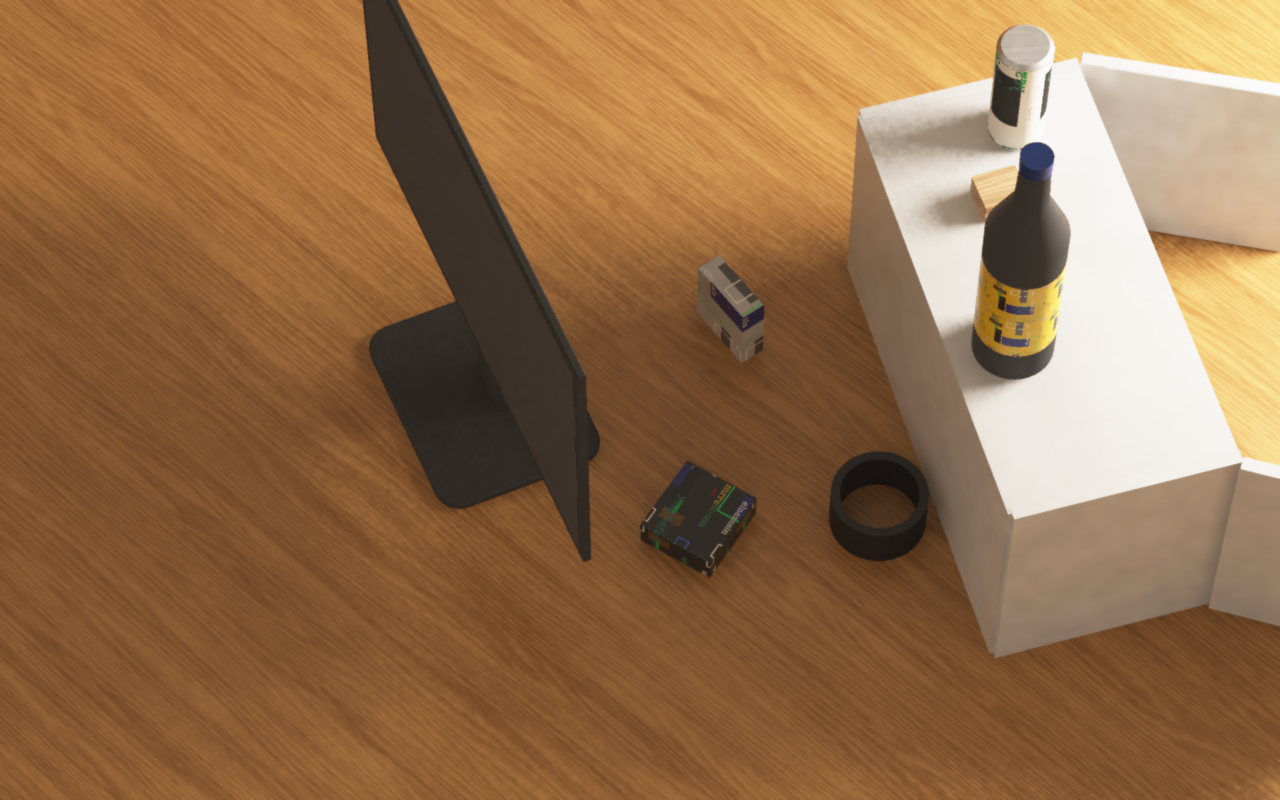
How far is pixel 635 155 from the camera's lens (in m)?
4.389

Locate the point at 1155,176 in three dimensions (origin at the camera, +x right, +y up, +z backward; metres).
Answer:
(0.505, 0.219, -4.255)

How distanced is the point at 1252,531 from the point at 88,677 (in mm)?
1092

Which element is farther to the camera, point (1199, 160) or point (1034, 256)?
point (1199, 160)

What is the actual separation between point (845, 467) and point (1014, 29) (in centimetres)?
45.9

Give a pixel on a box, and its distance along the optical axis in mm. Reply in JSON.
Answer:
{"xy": [730, 308], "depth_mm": 4203}

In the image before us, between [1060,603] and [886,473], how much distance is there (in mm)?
237

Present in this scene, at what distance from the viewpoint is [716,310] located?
4.239m

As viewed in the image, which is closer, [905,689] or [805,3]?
[905,689]

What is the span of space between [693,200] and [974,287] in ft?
1.497

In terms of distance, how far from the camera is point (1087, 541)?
3.940 meters

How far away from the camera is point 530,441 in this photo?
13.326 ft

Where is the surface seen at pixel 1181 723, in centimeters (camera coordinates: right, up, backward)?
(50.5, -30.2, -405.0)

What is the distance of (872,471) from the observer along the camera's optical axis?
4.164 meters

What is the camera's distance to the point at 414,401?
4226mm

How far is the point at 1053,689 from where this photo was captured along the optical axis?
4.069m

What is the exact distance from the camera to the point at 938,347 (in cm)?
398.7

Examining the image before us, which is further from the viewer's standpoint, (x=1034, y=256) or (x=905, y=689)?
(x=905, y=689)
